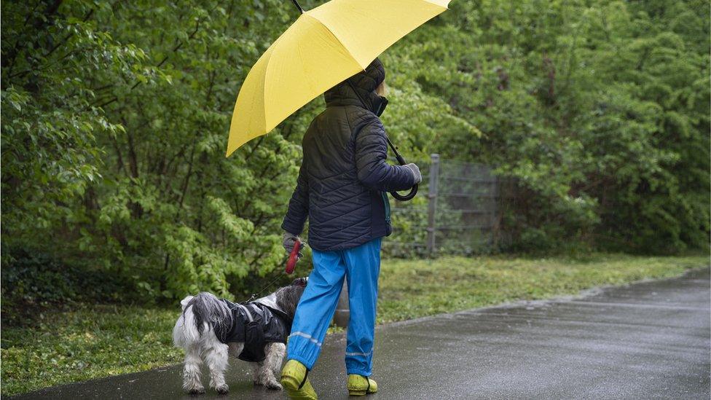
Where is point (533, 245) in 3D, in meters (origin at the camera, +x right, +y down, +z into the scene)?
(4.16, 1.05, 17.86)

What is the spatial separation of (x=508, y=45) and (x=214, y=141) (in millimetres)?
11525

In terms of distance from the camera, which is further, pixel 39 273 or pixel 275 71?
pixel 39 273

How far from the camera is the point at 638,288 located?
12.4 metres

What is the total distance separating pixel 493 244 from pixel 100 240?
10.5 meters

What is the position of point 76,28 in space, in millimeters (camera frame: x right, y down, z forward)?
(-2266, -1398, 6223)

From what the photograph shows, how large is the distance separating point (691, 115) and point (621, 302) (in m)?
9.21

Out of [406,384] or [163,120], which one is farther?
[163,120]

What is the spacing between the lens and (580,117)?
17.1 metres

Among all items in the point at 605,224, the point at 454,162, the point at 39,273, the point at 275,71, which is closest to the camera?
the point at 275,71

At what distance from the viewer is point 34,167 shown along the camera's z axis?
6133 millimetres

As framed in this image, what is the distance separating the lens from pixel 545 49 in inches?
691

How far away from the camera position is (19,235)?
889 centimetres

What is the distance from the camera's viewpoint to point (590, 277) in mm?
13477

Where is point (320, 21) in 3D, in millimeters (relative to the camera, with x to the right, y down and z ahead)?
(-211, -1068, 4578)

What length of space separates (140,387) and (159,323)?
97.0 inches

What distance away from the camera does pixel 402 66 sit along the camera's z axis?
10477mm

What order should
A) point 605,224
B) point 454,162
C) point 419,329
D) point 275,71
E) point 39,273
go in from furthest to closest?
point 605,224 > point 454,162 > point 39,273 > point 419,329 > point 275,71

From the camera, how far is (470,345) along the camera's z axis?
22.5 feet

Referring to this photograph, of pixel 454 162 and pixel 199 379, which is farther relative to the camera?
pixel 454 162

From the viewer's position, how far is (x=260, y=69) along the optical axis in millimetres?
4801

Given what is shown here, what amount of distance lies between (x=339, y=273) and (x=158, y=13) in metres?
4.15

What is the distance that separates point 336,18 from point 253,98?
0.72 meters
